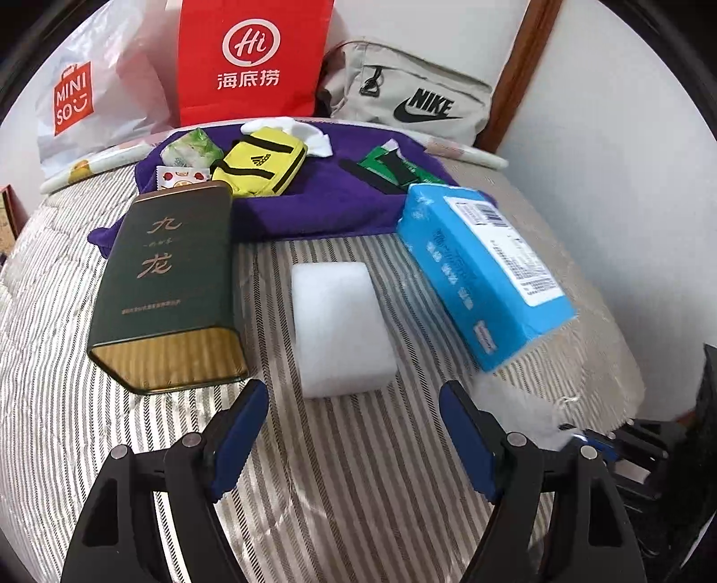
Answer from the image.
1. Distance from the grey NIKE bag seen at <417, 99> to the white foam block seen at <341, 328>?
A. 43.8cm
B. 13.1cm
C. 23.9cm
A
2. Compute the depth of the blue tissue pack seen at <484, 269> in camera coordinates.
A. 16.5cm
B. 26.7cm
A
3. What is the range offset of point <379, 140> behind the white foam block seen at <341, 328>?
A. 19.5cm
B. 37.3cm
A
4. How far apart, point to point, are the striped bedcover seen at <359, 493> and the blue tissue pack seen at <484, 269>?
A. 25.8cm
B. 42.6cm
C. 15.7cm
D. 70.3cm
C
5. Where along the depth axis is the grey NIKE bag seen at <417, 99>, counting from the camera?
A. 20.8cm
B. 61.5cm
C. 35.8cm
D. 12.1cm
C
